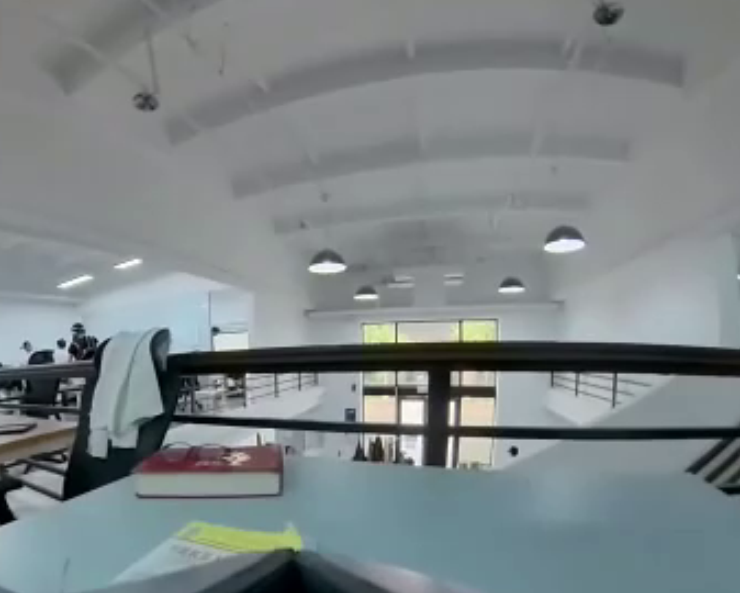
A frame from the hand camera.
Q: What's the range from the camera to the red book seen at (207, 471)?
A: Approx. 0.47 meters.
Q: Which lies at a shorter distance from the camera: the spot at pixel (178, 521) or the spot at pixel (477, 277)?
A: The spot at pixel (178, 521).
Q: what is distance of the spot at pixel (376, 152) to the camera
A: Approx. 4.56 meters.
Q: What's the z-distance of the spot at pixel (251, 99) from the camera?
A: Approx. 3.36 meters.
